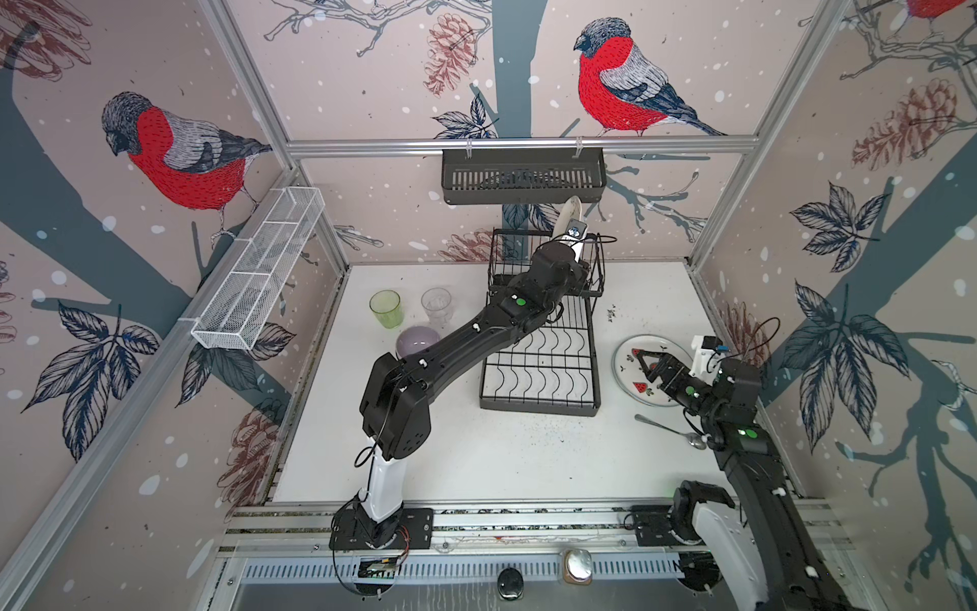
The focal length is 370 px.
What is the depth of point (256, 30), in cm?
77.6
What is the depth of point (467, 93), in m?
0.882
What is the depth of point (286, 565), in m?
0.714
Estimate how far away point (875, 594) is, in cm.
68.3
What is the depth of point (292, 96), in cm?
87.5
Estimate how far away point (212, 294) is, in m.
0.681
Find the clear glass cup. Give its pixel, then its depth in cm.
(437, 302), 108.9 cm
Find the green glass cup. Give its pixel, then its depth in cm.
(385, 304), 102.7 cm
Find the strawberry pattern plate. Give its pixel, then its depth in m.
(628, 369), 0.963 m
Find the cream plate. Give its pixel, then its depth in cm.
(572, 205), 87.0 cm
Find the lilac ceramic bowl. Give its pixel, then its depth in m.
(408, 343), 0.941 m
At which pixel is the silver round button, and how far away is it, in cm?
(575, 571), 61.3 cm
